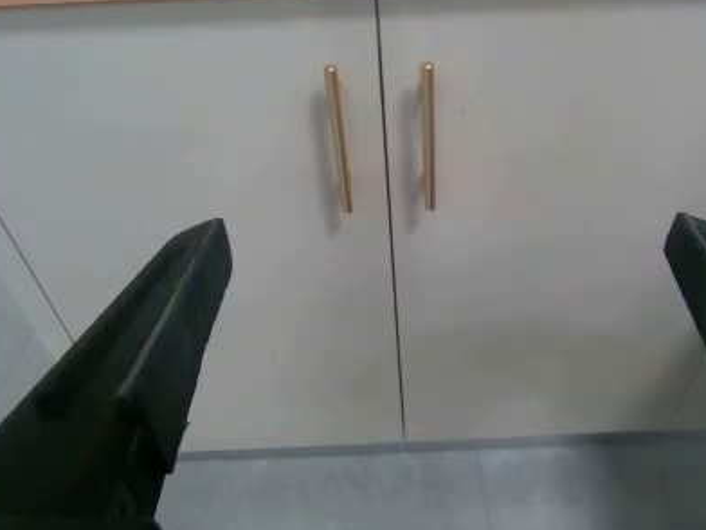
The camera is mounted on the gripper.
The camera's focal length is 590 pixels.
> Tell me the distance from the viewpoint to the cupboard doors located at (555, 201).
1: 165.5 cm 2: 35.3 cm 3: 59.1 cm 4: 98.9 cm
3: 59.1 cm
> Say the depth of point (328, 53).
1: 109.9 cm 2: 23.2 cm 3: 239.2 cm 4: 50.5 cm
4: 50.5 cm
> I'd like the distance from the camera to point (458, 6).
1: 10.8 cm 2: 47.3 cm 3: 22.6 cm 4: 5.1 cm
2: 47.3 cm
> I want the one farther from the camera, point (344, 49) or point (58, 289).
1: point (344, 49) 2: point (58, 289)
2: point (58, 289)
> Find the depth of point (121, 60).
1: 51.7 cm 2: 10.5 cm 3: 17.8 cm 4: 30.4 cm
1: 51.7 cm
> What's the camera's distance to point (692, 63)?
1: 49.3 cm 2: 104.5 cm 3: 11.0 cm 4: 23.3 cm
1: 49.3 cm
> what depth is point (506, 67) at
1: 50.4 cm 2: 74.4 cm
1: 50.4 cm
